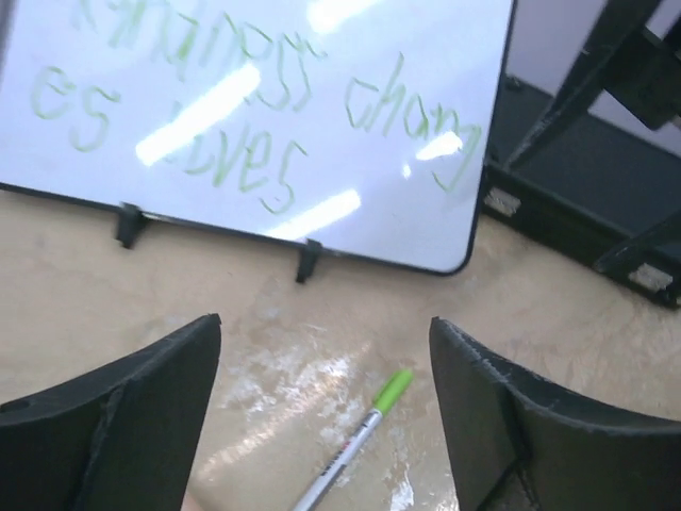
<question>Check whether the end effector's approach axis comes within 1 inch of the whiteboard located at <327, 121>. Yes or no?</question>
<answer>No.</answer>
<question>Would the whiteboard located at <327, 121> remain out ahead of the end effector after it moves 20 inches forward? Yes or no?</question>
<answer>No.</answer>
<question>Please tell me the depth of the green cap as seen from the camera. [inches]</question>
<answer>12.6</answer>
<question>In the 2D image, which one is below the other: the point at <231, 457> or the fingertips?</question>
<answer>The point at <231, 457>.</answer>
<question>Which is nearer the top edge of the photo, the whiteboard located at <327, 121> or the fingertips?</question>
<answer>The whiteboard located at <327, 121>.</answer>
